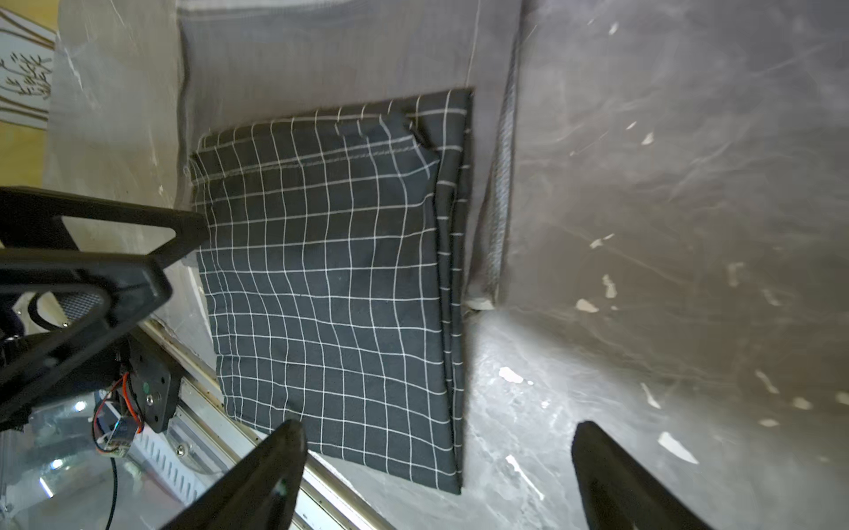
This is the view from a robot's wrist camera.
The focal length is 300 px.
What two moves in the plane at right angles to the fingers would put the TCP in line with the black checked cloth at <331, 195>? left by 6.4 cm and up by 4.2 cm
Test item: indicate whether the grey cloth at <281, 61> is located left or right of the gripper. left
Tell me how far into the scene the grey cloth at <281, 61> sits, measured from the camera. 19.8 cm
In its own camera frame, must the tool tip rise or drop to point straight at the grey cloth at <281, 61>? up
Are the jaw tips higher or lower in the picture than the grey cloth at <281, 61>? lower
